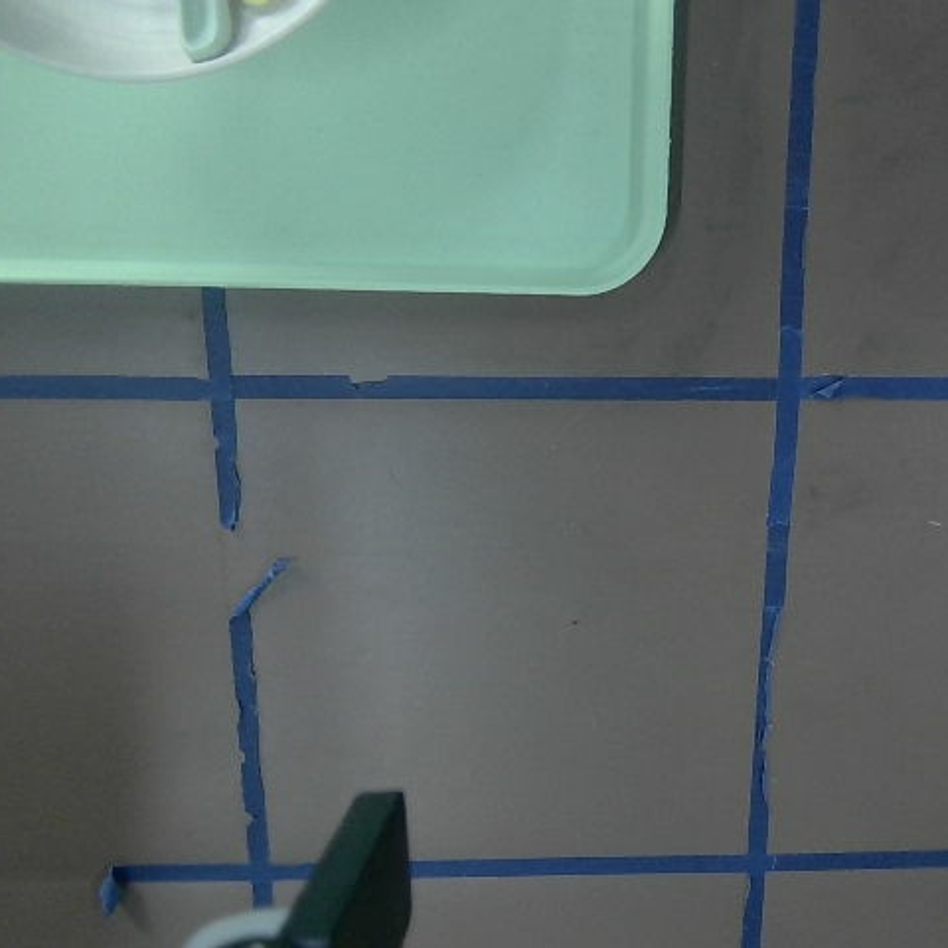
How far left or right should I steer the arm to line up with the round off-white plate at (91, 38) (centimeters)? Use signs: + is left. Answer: 21.5
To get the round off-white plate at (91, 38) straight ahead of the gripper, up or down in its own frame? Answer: up
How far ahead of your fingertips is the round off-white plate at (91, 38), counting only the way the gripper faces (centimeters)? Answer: 21.3
